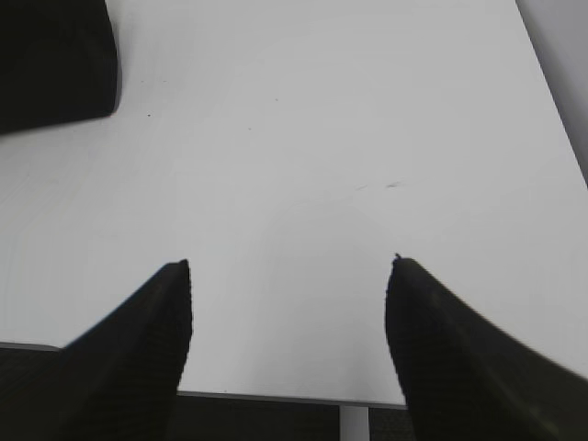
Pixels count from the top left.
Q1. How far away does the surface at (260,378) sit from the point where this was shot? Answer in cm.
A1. around 29.7cm

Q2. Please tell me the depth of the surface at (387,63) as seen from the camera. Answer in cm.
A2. around 46.2cm

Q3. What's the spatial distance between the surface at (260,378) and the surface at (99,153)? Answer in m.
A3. around 0.239m

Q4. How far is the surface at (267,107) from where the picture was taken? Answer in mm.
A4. around 429mm

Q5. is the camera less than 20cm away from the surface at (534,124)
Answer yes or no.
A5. no

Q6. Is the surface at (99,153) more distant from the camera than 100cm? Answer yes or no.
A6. no

